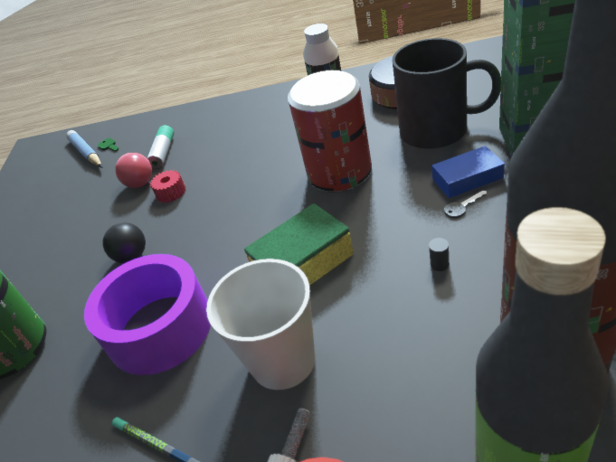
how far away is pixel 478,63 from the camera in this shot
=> approx. 23.9 in
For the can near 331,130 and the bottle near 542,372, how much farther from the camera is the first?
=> approx. 12.8 in
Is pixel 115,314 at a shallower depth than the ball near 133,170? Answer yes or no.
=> yes
